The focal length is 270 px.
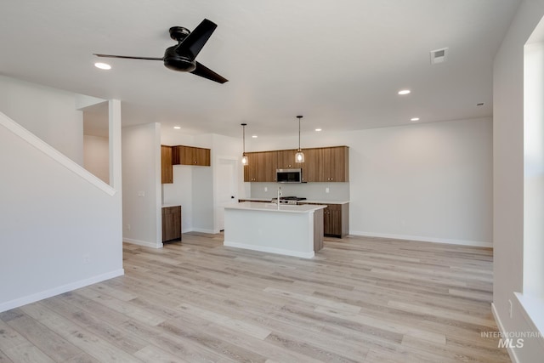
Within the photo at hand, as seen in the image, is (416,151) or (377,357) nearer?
(377,357)

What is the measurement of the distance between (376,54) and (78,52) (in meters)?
2.92

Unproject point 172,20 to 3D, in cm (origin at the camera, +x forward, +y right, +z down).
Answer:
(210, -78, -125)

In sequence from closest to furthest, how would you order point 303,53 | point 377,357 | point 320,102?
point 377,357 < point 303,53 < point 320,102

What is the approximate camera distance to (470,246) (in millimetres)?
5496

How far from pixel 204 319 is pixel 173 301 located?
61 cm

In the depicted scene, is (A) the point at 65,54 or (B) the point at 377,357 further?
(A) the point at 65,54

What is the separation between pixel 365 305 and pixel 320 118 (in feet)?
11.8

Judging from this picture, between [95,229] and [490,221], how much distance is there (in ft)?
23.4

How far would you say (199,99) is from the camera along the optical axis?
4098mm

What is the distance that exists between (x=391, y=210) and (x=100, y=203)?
231 inches

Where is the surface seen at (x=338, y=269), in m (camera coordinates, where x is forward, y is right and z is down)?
(4.21, 1.04, 1.38)

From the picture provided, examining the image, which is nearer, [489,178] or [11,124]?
[11,124]

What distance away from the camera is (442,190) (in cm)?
586

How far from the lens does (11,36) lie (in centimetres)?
232

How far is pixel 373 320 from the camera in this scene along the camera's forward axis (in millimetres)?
2730

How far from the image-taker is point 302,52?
262cm

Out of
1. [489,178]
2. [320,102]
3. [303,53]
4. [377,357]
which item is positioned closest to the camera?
[377,357]

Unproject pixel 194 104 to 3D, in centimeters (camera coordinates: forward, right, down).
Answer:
(438, -126, -126)

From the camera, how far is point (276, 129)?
6617 mm

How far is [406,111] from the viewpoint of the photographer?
4.97 metres

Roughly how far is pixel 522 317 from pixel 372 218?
15.8 ft

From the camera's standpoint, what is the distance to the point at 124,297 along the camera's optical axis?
3293mm
